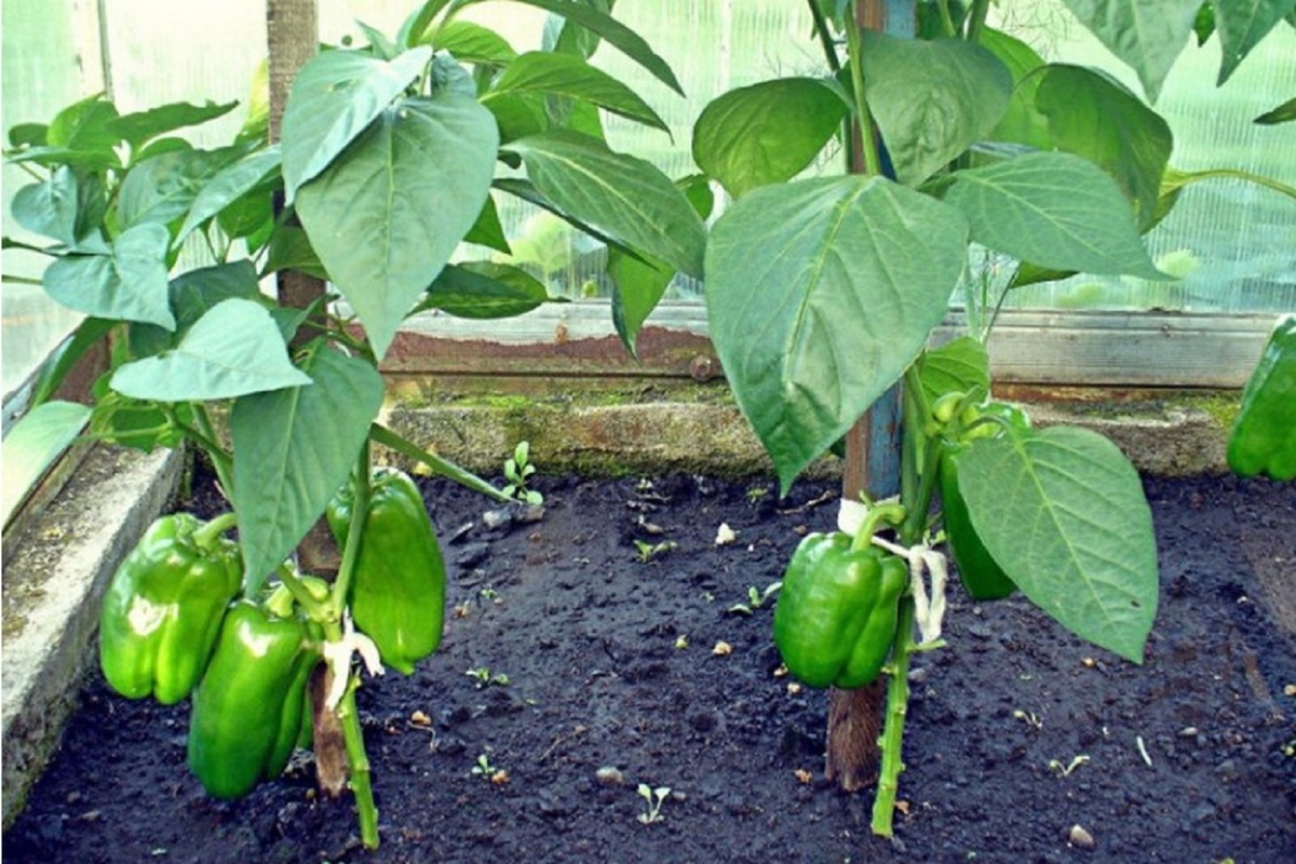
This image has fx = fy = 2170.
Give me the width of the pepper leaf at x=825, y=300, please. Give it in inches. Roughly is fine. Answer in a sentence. I'd put it at 4 inches.
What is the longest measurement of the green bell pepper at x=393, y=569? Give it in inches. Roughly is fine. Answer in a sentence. That's around 4 inches.
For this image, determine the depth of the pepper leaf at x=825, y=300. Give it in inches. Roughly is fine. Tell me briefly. About 34 inches from the camera.
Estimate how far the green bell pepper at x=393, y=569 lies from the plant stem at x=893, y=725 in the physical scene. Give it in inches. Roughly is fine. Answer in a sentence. They're about 10 inches apart.
